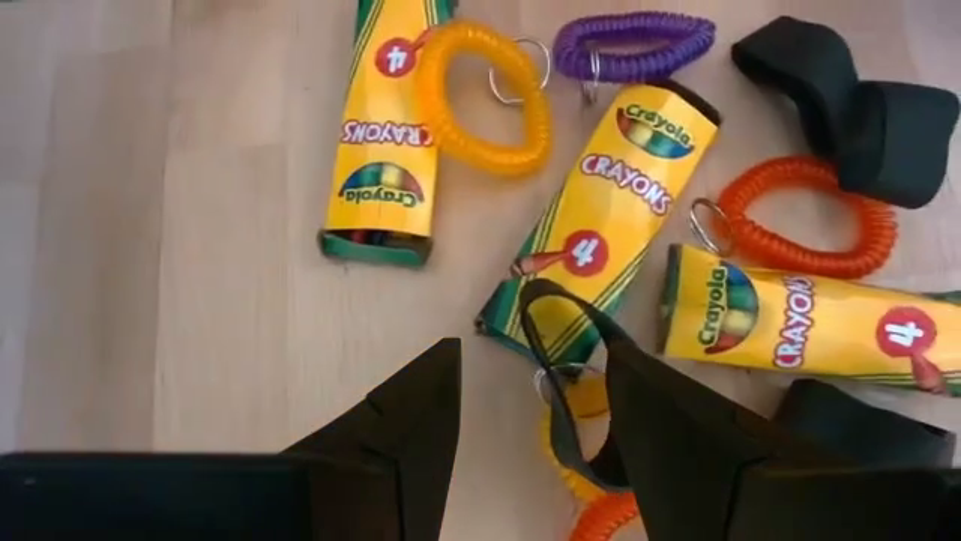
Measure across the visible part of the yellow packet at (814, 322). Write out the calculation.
Physical span ≈ 2.9 cm
Edges: (807, 373), (821, 276)
Span in pixels = √((821 − 807)² + (373 − 276)²) = 98 px
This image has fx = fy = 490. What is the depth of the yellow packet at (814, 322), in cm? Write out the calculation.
Distance = focal length × physical span ÷ span in pixels = 490 × 2.9 ÷ 98 = 14.5 cm
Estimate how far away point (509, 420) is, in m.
0.16
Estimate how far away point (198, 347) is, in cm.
17.1
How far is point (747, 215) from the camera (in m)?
0.17
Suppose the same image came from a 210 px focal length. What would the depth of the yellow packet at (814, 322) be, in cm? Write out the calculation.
Distance = focal length × physical span ÷ span in pixels = 210 × 2.9 ÷ 98 = 6.2 cm
